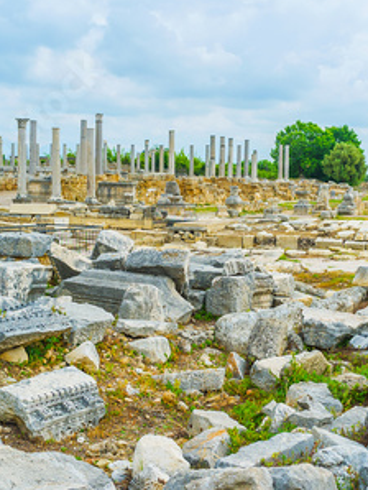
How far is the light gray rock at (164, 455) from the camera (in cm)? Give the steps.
Edge pixels: (132, 464), (189, 465)
Real span ≈ 41.0 cm
Apparent span = √((189 - 132)² + (465 - 464)²) = 57 px
Focal length ≈ 610 px
Distance from the camera = focal length × real span / apparent span = 610 × 41.0 / 57 = 438.8 cm
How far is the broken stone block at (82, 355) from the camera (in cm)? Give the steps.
Edge pixels: (64, 356), (99, 356)
Real span ≈ 36.1 cm
Apparent span = 99 - 64 = 35 px
Distance from the camera = focal length × real span / apparent span = 610 × 36.1 / 35 = 629.2 cm
